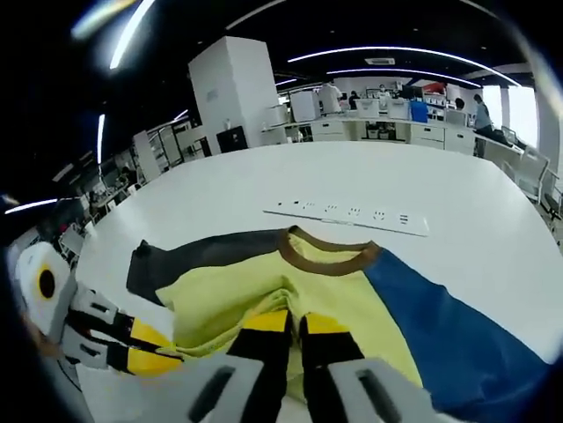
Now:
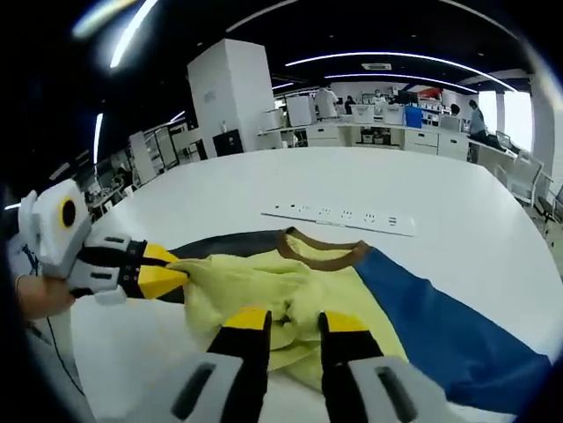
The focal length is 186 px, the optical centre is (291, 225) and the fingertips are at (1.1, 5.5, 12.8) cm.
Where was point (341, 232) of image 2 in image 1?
[349, 231]
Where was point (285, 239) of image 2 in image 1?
[288, 239]
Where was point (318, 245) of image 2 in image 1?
[324, 246]
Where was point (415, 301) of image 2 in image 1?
[429, 309]
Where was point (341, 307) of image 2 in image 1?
[347, 315]
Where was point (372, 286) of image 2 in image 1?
[382, 292]
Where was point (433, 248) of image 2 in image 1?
[447, 249]
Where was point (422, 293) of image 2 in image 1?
[438, 300]
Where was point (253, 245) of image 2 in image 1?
[254, 246]
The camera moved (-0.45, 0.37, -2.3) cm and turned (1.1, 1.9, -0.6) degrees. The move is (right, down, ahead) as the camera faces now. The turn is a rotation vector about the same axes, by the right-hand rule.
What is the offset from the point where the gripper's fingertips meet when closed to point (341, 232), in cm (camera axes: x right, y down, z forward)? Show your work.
In image 1: (349, 231)
Lens distortion: small
Without the rotation = (349, 231) rotated by (-1.1, -1.9, 0.6) degrees = (342, 235)
Disparity in y = 235 - 232 = 3 px, too small to triangulate
Depth by eye ≈ 29.7 cm
Right of the camera ≈ 8.2 cm
Down from the camera ≈ 1.1 cm
Offset = (right, down, depth) - fingertips = (8.2, 1.1, 29.7) - (1.1, 5.5, 12.8) = (7.1, -4.4, 16.9) cm
Between the fingers? no
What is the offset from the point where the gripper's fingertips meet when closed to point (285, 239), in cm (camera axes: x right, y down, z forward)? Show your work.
In image 1: (288, 239)
Lens distortion: small
Without the rotation = (288, 239) rotated by (-1.1, -1.9, 0.6) degrees = (282, 243)
Disparity in y = 243 - 239 = 4 px, too small to triangulate
Depth by eye ≈ 29.5 cm
Right of the camera = (x - centre x) · depth / focal length = (285 - 291) · 29.5 / 186 = -1.0 cm
Down from the camera = (y - centre y) · depth / focal length = (239 - 225) · 29.5 / 186 = 2.2 cm
Offset = (right, down, depth) - fingertips = (-1.0, 2.2, 29.5) - (1.1, 5.5, 12.8) = (-2.1, -3.3, 16.7) cm
Between the fingers? no
